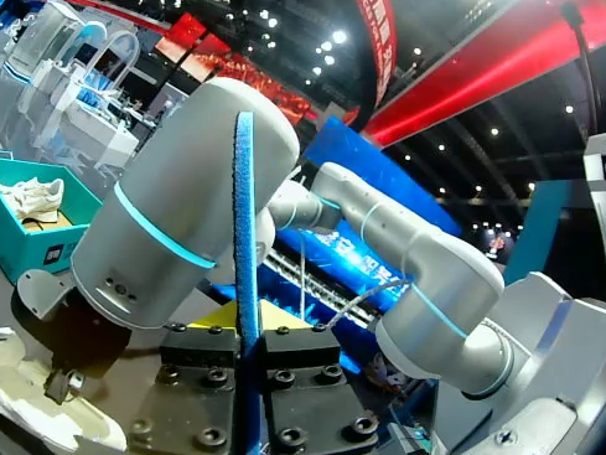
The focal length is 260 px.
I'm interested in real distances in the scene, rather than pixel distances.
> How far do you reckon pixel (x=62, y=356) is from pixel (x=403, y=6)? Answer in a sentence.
The distance from pixel (x=62, y=356) to pixel (x=403, y=6) is 4.35 m.
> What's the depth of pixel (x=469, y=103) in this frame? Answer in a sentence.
Measured from the camera, pixel (x=469, y=103) is 2.75 m away.
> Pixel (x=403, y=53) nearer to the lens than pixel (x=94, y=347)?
no
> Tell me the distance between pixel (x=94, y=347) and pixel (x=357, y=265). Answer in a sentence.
Measured point to point, pixel (x=94, y=347) and pixel (x=357, y=265) are 2.38 m apart.
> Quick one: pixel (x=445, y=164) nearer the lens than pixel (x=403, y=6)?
no
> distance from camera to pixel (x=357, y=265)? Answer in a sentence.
Pixel (x=357, y=265) appears at a camera distance of 2.42 m.
